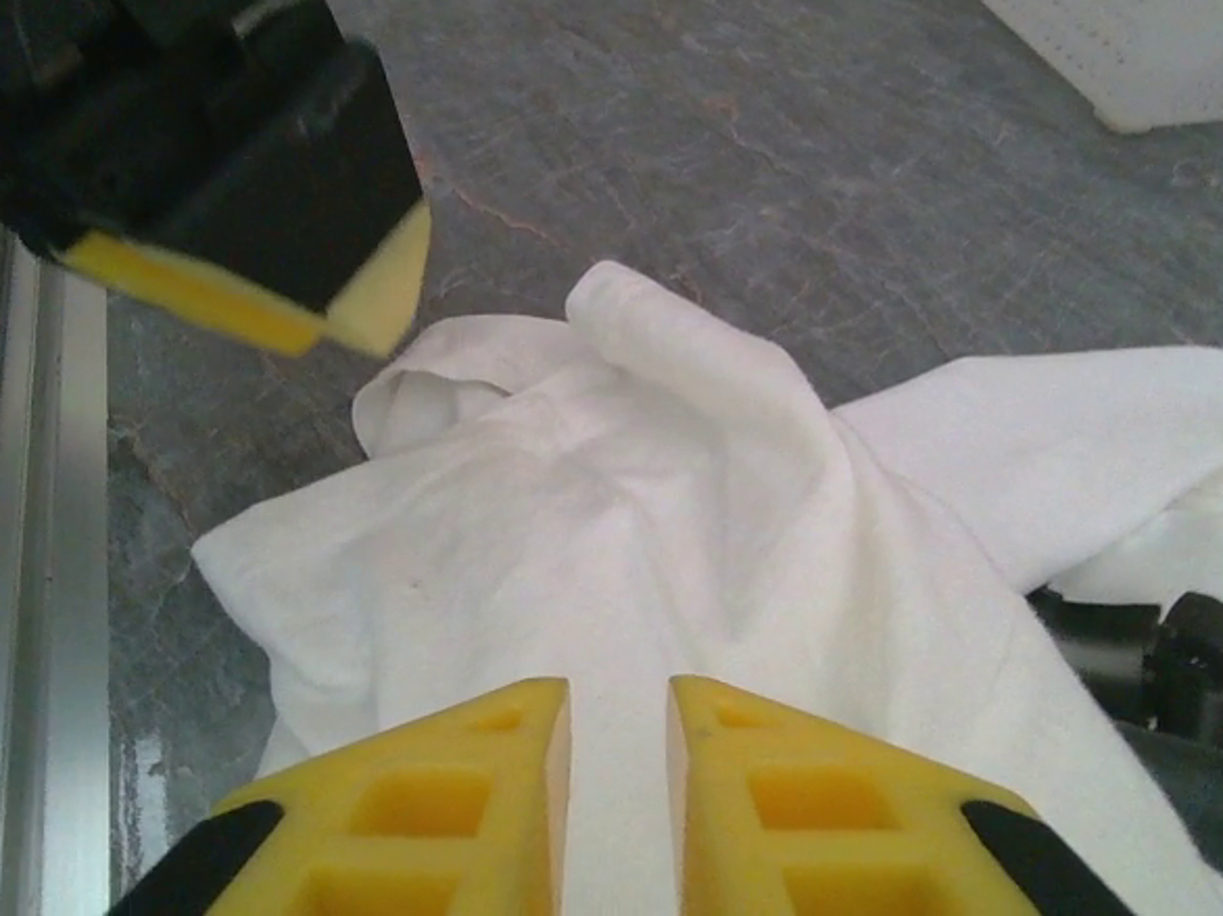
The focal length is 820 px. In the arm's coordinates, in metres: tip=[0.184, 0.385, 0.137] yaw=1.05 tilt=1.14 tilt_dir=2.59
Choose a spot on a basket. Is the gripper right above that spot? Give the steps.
Basket: at (1150, 9)
Spot straight below the gripper: (592, 842)
Offset right in the picture ≈ 0.239 m
Offset up in the picture ≈ 0.332 m
Picture right, in the arm's axes = (cos(yaw), sin(yaw)) = (cos(1.05), sin(1.05)) = (0.498, 0.867)
Picture up, in the arm's axes = (-sin(yaw), cos(yaw)) = (-0.867, 0.498)
Move = offset right × picture right + offset up × picture up = 0.239 × (0.498, 0.867) + 0.332 × (-0.867, 0.498) = (-0.169, 0.373) m
Goal = tip + move = (0.184, 0.385) + (-0.169, 0.373) = (0.015, 0.758) m
Length of the move = √((-0.169)² + 0.373²) = 0.409 m
Lined up (within 0.02 m)? 0.409 ≥ 0.02, so no
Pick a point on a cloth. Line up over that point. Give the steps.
Cloth: at (618, 499)
Spot straight below the gripper: (592, 842)
Offset right in the picture ≈ 0.005 m
Offset up in the picture ≈ 0.078 m
Picture right, in the arm's axes = (cos(yaw), sin(yaw)) = (cos(1.05), sin(1.05)) = (0.498, 0.867)
Picture up, in the arm's axes = (-sin(yaw), cos(yaw)) = (-0.867, 0.498)
Move = offset right × picture right + offset up × picture up = 0.005 × (0.498, 0.867) + 0.078 × (-0.867, 0.498) = (-0.065, 0.043) m
Goal = tip + move = (0.184, 0.385) + (-0.065, 0.043) = (0.119, 0.428) m
Length of the move = √((-0.065)² + 0.043²) = 0.078 m
Lined up to begin with (within 0.02 m)? 0.078 ≥ 0.02, so no
